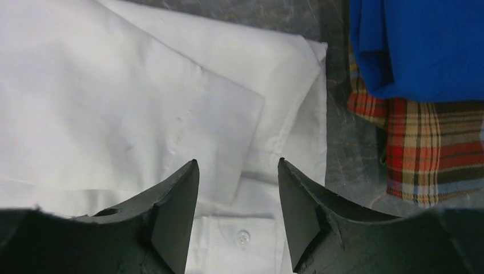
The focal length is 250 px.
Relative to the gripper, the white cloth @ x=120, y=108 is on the left.
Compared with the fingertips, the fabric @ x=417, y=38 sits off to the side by 105 mm right.
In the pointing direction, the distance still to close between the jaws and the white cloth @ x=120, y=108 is 55 mm.
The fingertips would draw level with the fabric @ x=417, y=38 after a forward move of 55 mm.
